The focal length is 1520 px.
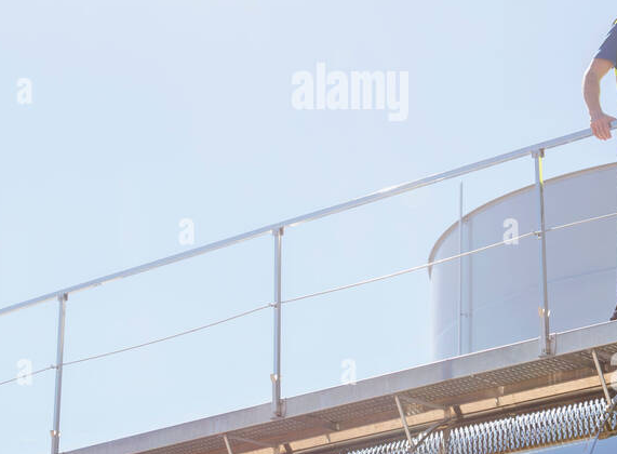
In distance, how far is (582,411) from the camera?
28.0ft

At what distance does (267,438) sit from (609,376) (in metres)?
3.09

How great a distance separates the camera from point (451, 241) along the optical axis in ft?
50.3

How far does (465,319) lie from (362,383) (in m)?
4.36

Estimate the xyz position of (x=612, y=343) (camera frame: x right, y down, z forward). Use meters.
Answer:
(1.69, 0.65, 8.44)

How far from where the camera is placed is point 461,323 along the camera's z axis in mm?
14077

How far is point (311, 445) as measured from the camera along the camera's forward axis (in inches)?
421

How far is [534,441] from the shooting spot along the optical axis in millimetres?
8635

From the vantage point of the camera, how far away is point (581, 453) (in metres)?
8.03

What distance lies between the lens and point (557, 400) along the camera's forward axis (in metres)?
9.11

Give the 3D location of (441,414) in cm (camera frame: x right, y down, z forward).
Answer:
(85, 120, 976)

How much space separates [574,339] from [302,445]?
2.81 m

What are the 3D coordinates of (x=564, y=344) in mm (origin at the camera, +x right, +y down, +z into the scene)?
(1457, 666, 8631)

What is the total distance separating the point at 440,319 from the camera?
1493 centimetres

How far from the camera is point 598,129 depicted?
8969 mm
